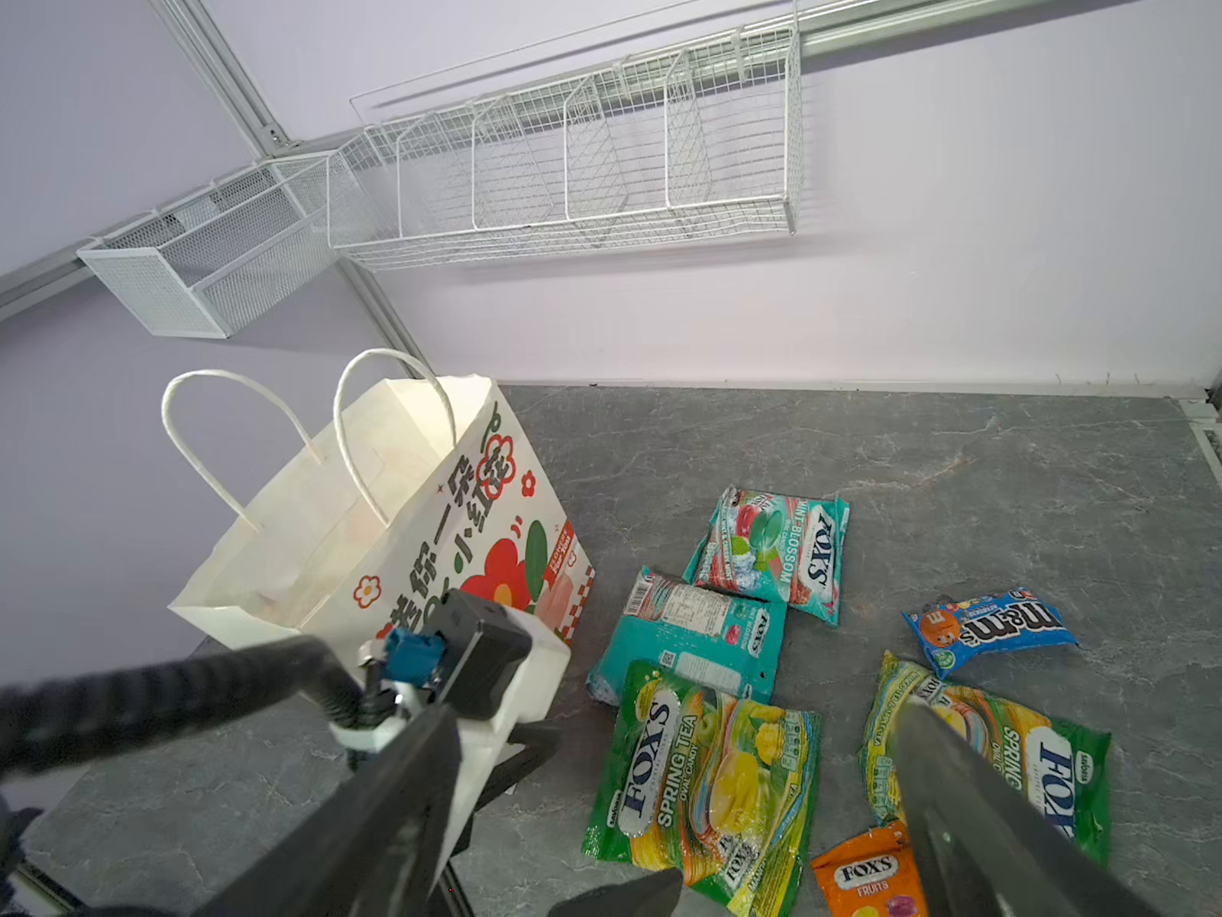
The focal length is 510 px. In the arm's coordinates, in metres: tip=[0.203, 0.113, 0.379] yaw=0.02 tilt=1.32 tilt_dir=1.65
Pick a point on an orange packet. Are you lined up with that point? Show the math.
Orange packet: at (868, 876)
Where the gripper would land, going straight down: below the image
Gap right in the image ≈ 0.051 m
Gap up in the image ≈ 0.038 m
Image right, in the arm's axes = (cos(yaw), sin(yaw)) = (cos(0.02), sin(0.02)) = (1.000, 0.020)
Image up, in the arm's axes = (-sin(yaw), cos(yaw)) = (-0.020, 1.000)
Move = gap right × image right + gap up × image up = 0.051 × (1.000, 0.020) + 0.038 × (-0.020, 1.000) = (0.050, 0.039) m
Target = tip + move = (0.203, 0.113) + (0.050, 0.039) = (0.253, 0.152) m
Distance to move = √(0.050² + 0.039²) = 0.063 m
Lined up (within 0.02 m)? 0.063 ≥ 0.02, so no
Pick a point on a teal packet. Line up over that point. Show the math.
Teal packet: at (709, 635)
Where the gripper would land, going straight down: below the image
Gap right in the image ≈ -0.043 m
Gap up in the image ≈ 0.206 m
Image right, in the arm's axes = (cos(yaw), sin(yaw)) = (cos(0.02), sin(0.02)) = (1.000, 0.020)
Image up, in the arm's axes = (-sin(yaw), cos(yaw)) = (-0.020, 1.000)
Move = gap right × image right + gap up × image up = -0.043 × (1.000, 0.020) + 0.206 × (-0.020, 1.000) = (-0.047, 0.205) m
Target = tip + move = (0.203, 0.113) + (-0.047, 0.205) = (0.156, 0.318) m
Distance to move = √((-0.047)² + 0.205²) = 0.210 m
Lined up before moving (within 0.02 m)? 0.210 ≥ 0.02, so no
